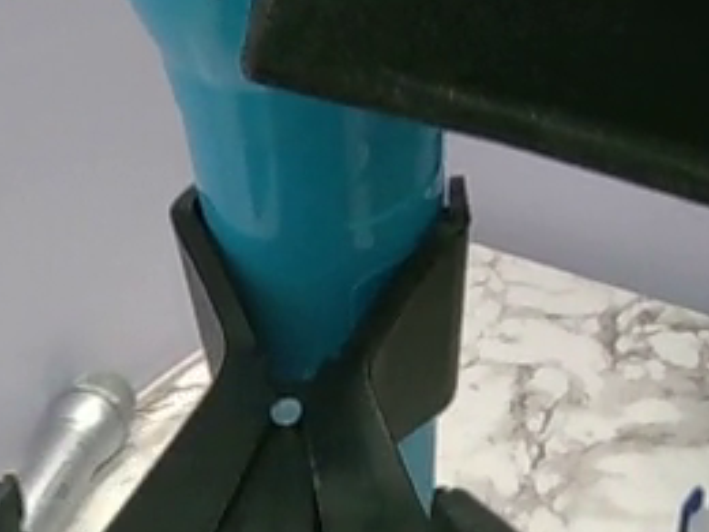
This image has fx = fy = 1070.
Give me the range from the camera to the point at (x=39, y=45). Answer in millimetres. 537 mm
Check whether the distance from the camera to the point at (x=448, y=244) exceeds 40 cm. no
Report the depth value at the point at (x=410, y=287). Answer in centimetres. 15.2 cm
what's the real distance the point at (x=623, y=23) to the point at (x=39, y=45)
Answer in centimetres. 47.7 cm
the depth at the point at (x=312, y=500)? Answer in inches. 4.7 in
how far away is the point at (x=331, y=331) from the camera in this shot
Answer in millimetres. 151 mm
